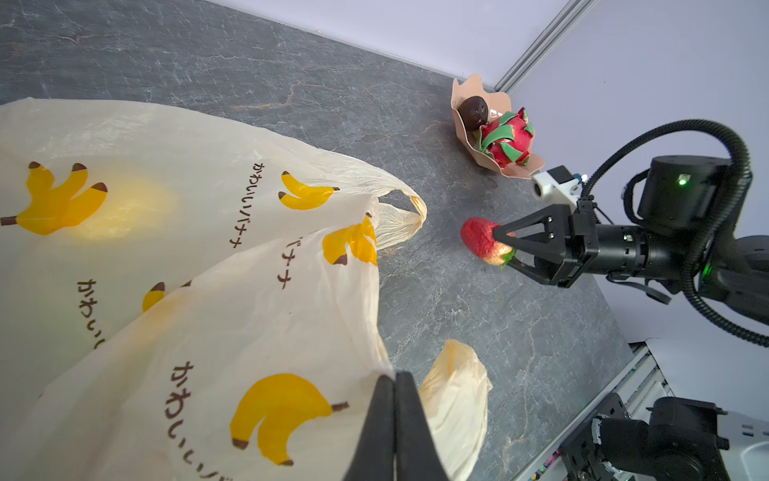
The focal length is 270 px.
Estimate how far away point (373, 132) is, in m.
0.467
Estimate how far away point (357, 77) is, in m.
0.507
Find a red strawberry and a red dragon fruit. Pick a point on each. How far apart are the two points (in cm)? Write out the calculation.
Red strawberry: at (492, 251), depth ≈ 34.2 cm
Red dragon fruit: at (508, 134), depth ≈ 50.7 cm
Difference in the image plane ≈ 21.8 cm
Depth difference = 50.7 - 34.2 = 16.5 cm
Distance = sqrt(difference in the image plane^2 + depth difference^2) = sqrt(21.8^2 + 16.5^2) = 27.3 cm
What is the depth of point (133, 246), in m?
0.195
